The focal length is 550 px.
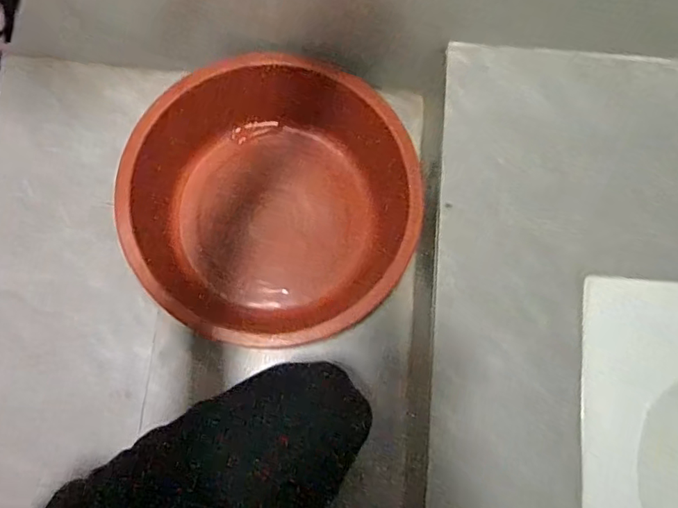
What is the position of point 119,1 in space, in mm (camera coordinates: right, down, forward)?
(-325, -376, 778)

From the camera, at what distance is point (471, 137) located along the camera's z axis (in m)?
0.708

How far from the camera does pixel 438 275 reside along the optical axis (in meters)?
0.696

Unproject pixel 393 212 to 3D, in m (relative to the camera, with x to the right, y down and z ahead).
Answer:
(0.069, -0.055, 0.721)

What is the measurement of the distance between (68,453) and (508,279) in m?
0.635

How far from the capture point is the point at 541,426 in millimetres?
669

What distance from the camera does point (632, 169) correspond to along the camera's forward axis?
2.356 ft

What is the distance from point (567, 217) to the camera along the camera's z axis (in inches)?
28.18

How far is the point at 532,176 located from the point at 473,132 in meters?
0.093

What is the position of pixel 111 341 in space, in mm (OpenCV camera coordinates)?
(-335, 128, 776)

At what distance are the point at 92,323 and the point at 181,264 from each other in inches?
6.79

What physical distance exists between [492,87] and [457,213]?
169mm

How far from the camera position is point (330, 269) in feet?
2.663

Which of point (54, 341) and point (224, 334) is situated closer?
point (224, 334)

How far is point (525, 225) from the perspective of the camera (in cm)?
70.7

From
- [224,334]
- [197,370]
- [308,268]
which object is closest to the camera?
[224,334]

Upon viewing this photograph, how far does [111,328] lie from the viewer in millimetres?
778

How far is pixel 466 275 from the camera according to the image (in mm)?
692

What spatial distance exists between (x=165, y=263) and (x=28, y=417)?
11.81 inches

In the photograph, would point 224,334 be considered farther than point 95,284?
No

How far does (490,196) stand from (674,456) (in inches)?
18.68

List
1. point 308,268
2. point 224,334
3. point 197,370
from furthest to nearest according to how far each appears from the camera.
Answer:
point 308,268 > point 197,370 > point 224,334
